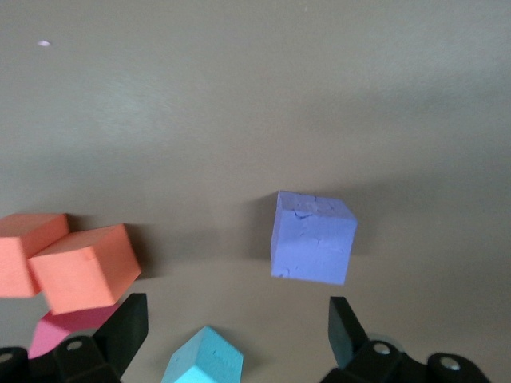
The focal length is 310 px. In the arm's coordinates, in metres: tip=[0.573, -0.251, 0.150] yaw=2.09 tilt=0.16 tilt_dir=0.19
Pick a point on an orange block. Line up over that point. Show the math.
Orange block: pixel (88, 269)
Spot straight below the gripper: (255, 220)
Error right in the picture ≈ -0.147 m
Error up in the picture ≈ -0.027 m
Picture right, in the arm's axes = (cos(yaw), sin(yaw)) = (cos(2.09), sin(2.09)) = (-0.496, 0.868)
Picture up, in the arm's axes = (-sin(yaw), cos(yaw)) = (-0.868, -0.496)
Move = error right × picture right + error up × picture up = -0.147 × (-0.496, 0.868) + (-0.027) × (-0.868, -0.496) = (0.096, -0.114) m
Goal = tip + move = (0.573, -0.251) + (0.096, -0.114) = (0.669, -0.365) m
Distance to move = √(0.096² + (-0.114)²) = 0.149 m
Lined up already (within 0.02 m)? 0.149 ≥ 0.02, so no
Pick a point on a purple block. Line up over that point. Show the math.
Purple block: pixel (314, 227)
Spot straight below the gripper: (255, 220)
Error right in the picture ≈ 0.051 m
Error up in the picture ≈ 0.013 m, after correcting for the viewing angle (in raw pixels, the point is below the landing spot)
Picture right, in the arm's axes = (cos(yaw), sin(yaw)) = (cos(2.09), sin(2.09)) = (-0.496, 0.868)
Picture up, in the arm's axes = (-sin(yaw), cos(yaw)) = (-0.868, -0.496)
Move = error right × picture right + error up × picture up = 0.051 × (-0.496, 0.868) + 0.013 × (-0.868, -0.496) = (-0.037, 0.038) m
Goal = tip + move = (0.573, -0.251) + (-0.037, 0.038) = (0.536, -0.213) m
Distance to move = √((-0.037)² + 0.038²) = 0.053 m
Lined up already (within 0.02 m)? 0.053 ≥ 0.02, so no
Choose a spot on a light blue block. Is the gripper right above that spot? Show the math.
Light blue block: pixel (206, 359)
Spot straight below the gripper: (255, 220)
Error right in the picture ≈ -0.051 m
Error up in the picture ≈ -0.137 m
Picture right, in the arm's axes = (cos(yaw), sin(yaw)) = (cos(2.09), sin(2.09)) = (-0.496, 0.868)
Picture up, in the arm's axes = (-sin(yaw), cos(yaw)) = (-0.868, -0.496)
Move = error right × picture right + error up × picture up = -0.051 × (-0.496, 0.868) + (-0.137) × (-0.868, -0.496) = (0.144, 0.024) m
Goal = tip + move = (0.573, -0.251) + (0.144, 0.024) = (0.717, -0.227) m
Distance to move = √(0.144² + 0.024²) = 0.146 m
Lined up (within 0.02 m)? 0.146 ≥ 0.02, so no
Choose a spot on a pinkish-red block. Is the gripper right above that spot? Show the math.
Pinkish-red block: pixel (53, 329)
Spot straight below the gripper: (255, 220)
Error right in the picture ≈ -0.193 m
Error up in the picture ≈ -0.092 m
Picture right, in the arm's axes = (cos(yaw), sin(yaw)) = (cos(2.09), sin(2.09)) = (-0.496, 0.868)
Picture up, in the arm's axes = (-sin(yaw), cos(yaw)) = (-0.868, -0.496)
Move = error right × picture right + error up × picture up = -0.193 × (-0.496, 0.868) + (-0.092) × (-0.868, -0.496) = (0.176, -0.122) m
Goal = tip + move = (0.573, -0.251) + (0.176, -0.122) = (0.749, -0.373) m
Distance to move = √(0.176² + (-0.122)²) = 0.214 m
Lined up (within 0.02 m)? 0.214 ≥ 0.02, so no
